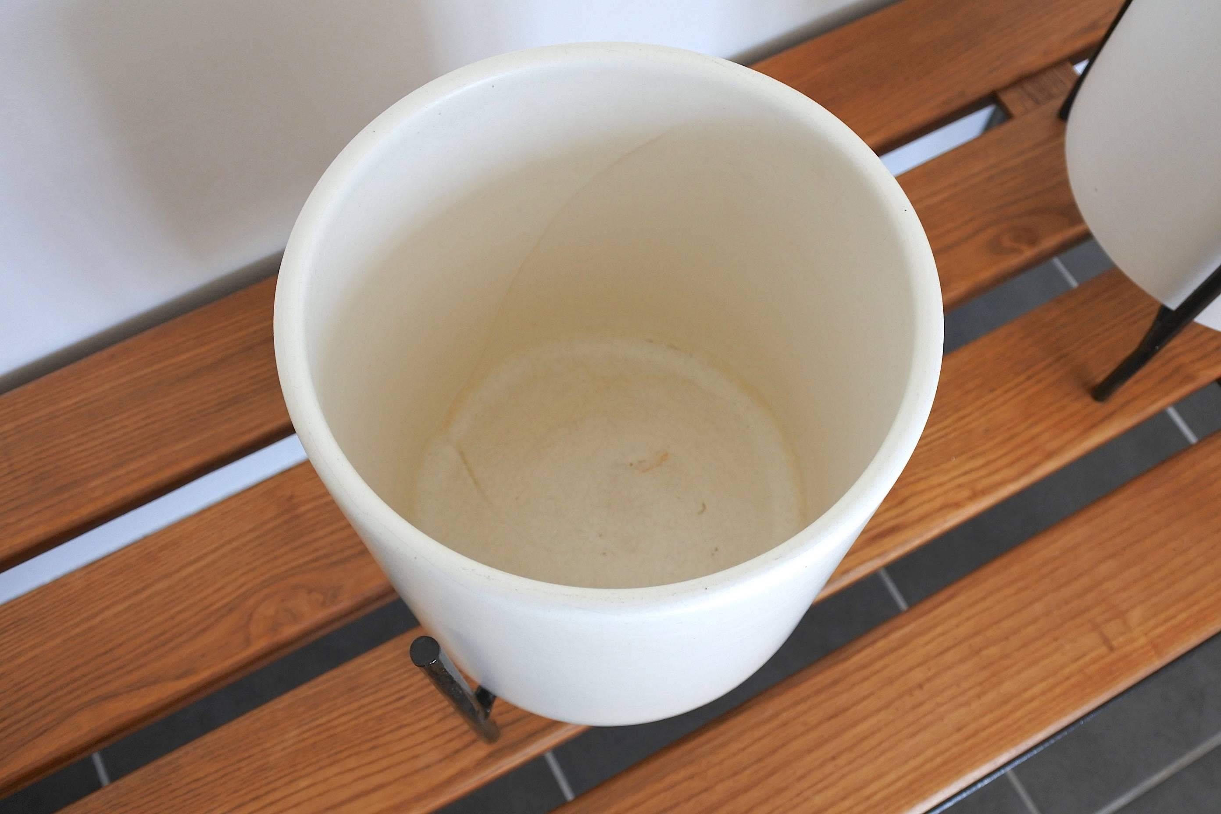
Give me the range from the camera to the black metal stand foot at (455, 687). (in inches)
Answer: approximately 23.0 inches
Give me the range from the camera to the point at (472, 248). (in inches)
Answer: approximately 26.3 inches
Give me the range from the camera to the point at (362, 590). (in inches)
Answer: approximately 27.4 inches
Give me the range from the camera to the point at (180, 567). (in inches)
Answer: approximately 27.6 inches
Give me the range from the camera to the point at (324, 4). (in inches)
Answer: approximately 27.3 inches
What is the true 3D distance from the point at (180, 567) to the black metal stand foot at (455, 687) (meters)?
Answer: approximately 0.194 meters
